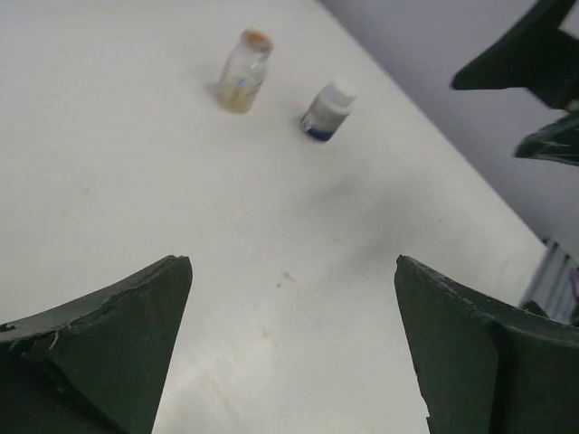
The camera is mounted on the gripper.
[request] The spot at pixel x=525, y=327 is how far from the camera? Reply in plain English.
[reply] About 3.0 inches from the camera.
[request] Next: the spot at pixel x=388, y=315 or the spot at pixel x=115, y=410, which is closer to the camera? Reply in plain English.
[reply] The spot at pixel x=115, y=410 is the nearer one.
[request] is the spot at pixel x=178, y=204 more distant from the lens than the spot at pixel x=412, y=75
[reply] No
[request] Distance of the spot at pixel x=142, y=353 from the lens? Reply in plain English.
[reply] Depth: 4.2 inches.
[request] Q: distance between the spot at pixel x=525, y=327 and the spot at pixel x=412, y=75? Reply in plain English.
[reply] About 29.9 inches.
